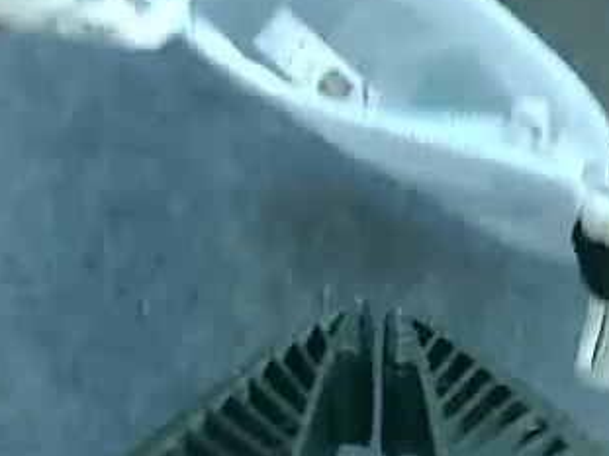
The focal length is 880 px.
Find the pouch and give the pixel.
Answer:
(398,79)

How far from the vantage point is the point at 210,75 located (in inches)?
19.21

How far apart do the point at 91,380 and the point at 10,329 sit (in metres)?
0.049

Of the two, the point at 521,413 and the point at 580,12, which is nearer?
the point at 521,413

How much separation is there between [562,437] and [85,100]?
1.423 ft

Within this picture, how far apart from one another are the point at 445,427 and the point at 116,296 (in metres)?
0.348

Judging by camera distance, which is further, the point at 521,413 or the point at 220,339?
the point at 220,339

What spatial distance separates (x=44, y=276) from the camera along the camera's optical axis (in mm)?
447

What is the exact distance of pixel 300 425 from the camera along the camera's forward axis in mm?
106

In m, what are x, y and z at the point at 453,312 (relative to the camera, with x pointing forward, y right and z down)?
(0.396, 0.067, 0.038)

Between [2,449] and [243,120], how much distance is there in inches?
7.33

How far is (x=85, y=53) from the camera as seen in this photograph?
1.678 feet

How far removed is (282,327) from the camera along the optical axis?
410 mm

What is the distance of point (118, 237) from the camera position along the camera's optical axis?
45.0cm

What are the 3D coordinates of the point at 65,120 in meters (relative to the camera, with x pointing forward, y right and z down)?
(0.490, -0.125, -0.058)

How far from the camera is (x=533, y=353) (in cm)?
38.0

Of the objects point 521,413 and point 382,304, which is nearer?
point 521,413

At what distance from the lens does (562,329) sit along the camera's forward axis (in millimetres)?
382
